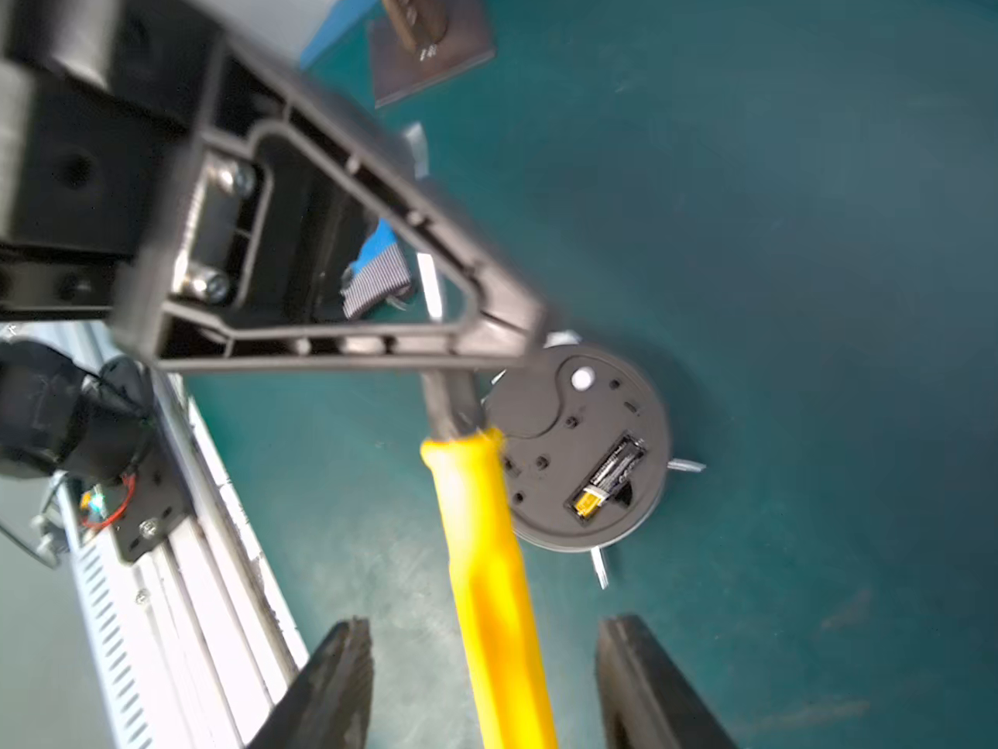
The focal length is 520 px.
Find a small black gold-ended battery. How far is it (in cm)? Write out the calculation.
Position in the image: (609, 475)
Endpoints: (580, 517), (641, 440)
Size in the image = √((641 − 580)² + (517 − 440)²) = 98 px
Physical size ≈ 5.5 cm
Distance = focal length × physical size ÷ size in the image = 520 × 5.5 ÷ 98 = 29.2 cm
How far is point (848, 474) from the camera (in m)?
0.31
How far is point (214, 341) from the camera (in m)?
0.12
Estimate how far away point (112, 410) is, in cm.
45.6
